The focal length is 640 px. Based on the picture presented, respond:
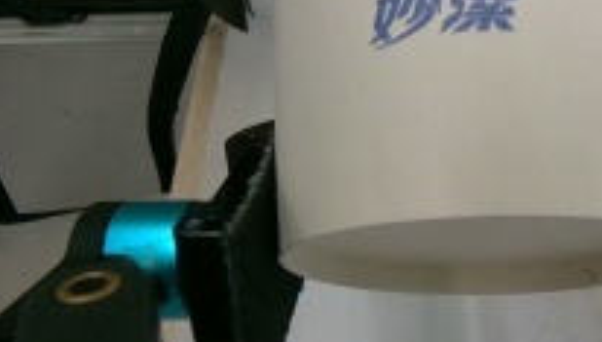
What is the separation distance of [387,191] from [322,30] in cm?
2.2

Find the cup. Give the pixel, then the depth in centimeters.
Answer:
[486,68], 6.7 centimeters

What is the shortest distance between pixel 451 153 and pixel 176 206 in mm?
40

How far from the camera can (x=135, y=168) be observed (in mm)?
1196

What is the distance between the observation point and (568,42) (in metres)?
0.066

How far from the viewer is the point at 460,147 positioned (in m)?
0.067

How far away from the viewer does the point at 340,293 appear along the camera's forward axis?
0.734ft

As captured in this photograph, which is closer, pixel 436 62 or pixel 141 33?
pixel 436 62

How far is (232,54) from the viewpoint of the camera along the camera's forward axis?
0.336 metres

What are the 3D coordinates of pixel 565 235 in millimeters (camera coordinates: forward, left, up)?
(72, -32, -8)

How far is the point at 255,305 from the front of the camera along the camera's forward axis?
8.7cm

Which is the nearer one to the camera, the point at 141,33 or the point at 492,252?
the point at 492,252

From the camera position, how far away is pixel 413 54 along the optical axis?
70 millimetres

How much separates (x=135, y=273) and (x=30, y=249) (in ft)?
1.304

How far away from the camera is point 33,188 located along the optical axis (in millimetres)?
1208

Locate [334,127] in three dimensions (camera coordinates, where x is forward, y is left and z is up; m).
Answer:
(0.075, -0.004, 0.005)

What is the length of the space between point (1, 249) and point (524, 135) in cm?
43.8

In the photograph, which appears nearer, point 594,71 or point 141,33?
point 594,71
